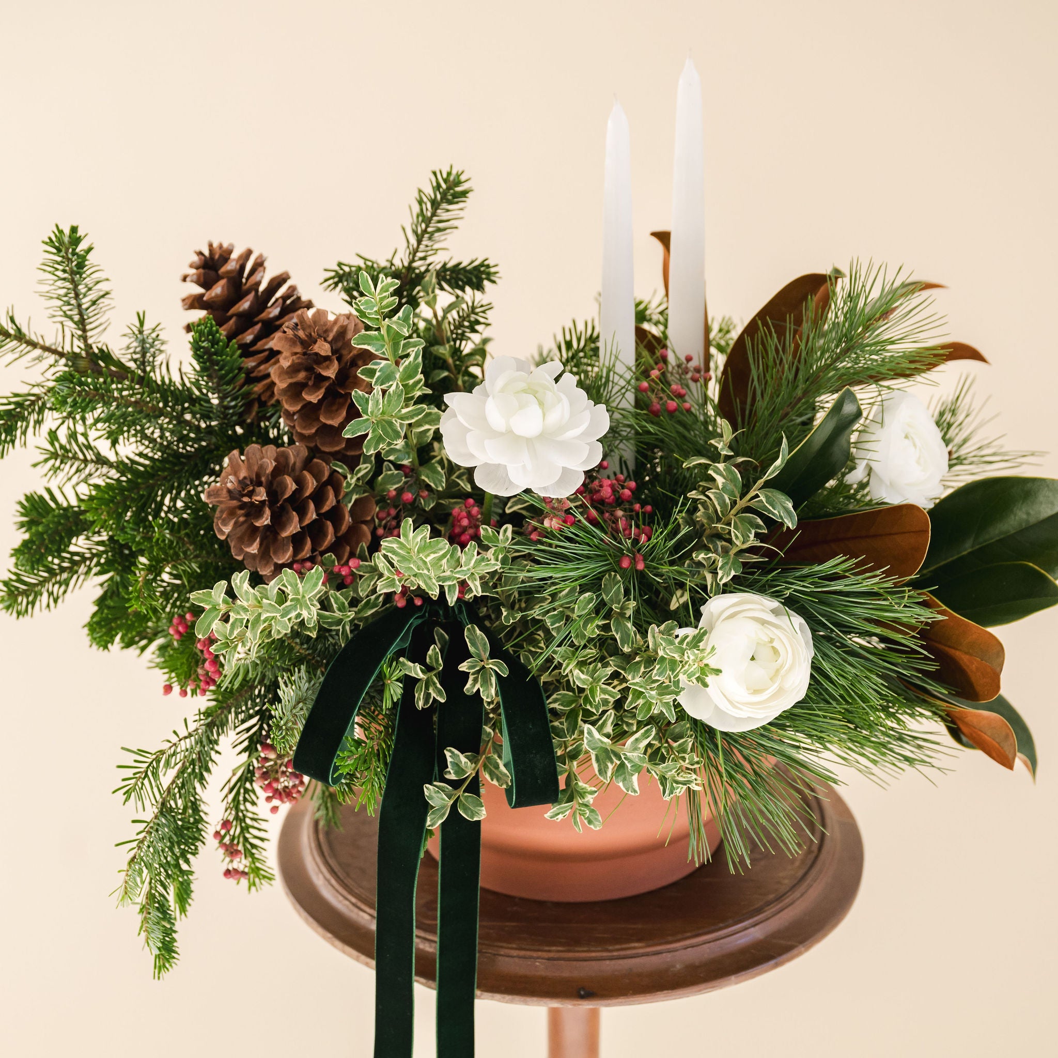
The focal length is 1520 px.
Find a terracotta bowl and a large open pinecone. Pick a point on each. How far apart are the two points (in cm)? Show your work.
Terracotta bowl: pixel (588, 853), depth: about 94.4 cm
Large open pinecone: pixel (285, 510), depth: about 87.4 cm
Difference in the image plane: about 27.6 cm
Depth difference = 94.4 - 87.4 = 7.0 cm
Straight-line distance = sqrt(difference in the image plane^2 + depth difference^2) = sqrt(27.6^2 + 7.0^2) = 28.5 cm
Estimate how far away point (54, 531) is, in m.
0.941
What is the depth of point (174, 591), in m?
0.921
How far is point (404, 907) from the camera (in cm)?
85.6
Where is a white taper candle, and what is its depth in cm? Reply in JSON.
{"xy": [688, 224], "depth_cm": 96.2}
